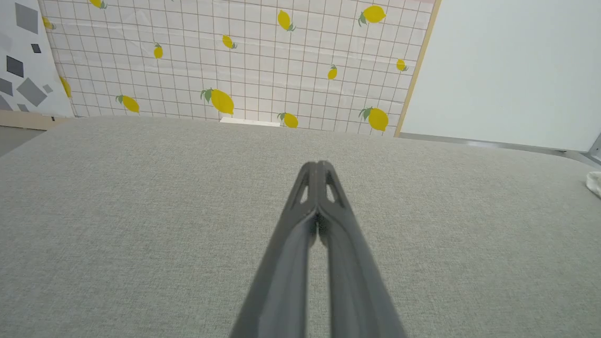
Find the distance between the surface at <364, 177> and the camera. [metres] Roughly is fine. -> 0.36
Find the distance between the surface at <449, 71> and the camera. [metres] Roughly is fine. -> 1.04
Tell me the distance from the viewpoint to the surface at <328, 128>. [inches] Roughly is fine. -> 39
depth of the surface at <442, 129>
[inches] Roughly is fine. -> 47
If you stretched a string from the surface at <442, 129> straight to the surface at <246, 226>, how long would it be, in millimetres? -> 1199
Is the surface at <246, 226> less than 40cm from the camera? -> Yes.
